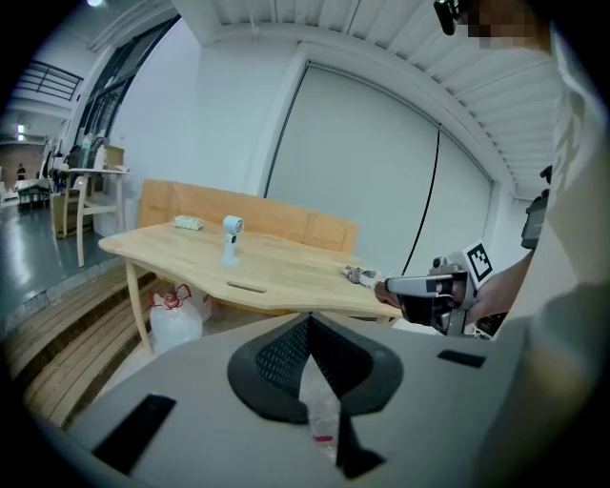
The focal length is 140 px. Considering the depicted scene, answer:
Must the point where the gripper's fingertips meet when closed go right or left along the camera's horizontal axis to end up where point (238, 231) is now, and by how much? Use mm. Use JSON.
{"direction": "left", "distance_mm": 259}

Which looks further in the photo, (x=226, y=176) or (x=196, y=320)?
(x=226, y=176)

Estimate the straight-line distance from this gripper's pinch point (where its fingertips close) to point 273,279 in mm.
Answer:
411

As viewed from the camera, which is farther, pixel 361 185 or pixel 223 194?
pixel 361 185

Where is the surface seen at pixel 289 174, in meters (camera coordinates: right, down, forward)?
(-0.166, -0.627, 1.246)

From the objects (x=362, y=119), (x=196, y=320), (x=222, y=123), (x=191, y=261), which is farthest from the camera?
(x=362, y=119)

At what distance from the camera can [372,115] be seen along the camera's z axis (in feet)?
3.727

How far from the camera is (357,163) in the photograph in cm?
125.9

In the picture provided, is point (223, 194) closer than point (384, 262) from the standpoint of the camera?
Yes

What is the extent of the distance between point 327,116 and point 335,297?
1564 millimetres

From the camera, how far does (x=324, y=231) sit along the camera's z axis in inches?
45.78

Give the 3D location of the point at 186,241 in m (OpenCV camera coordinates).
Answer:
(-0.574, -0.006, 0.566)

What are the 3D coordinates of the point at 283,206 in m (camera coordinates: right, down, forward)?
(-0.184, -0.283, 1.083)

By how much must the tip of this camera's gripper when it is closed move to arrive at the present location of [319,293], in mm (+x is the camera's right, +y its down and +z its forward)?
(35, 121, 373)

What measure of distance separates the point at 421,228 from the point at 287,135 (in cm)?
176.9

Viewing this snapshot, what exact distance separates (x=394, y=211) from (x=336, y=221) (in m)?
0.738

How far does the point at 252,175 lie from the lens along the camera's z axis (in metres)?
1.035

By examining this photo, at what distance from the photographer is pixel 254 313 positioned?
1.183m

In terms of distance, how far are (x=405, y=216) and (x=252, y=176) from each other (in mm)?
1586

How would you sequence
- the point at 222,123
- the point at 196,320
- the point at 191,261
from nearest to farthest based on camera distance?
the point at 191,261 → the point at 196,320 → the point at 222,123

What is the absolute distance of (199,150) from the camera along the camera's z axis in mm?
940

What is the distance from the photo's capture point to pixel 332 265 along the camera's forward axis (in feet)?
2.647

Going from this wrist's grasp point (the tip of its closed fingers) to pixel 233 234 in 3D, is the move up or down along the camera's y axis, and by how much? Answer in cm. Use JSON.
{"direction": "up", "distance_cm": 8.2}

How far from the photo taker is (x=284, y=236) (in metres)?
1.134

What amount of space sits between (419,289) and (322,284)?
40.7cm

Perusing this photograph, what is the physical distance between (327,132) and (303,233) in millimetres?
1012

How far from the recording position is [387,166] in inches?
50.26
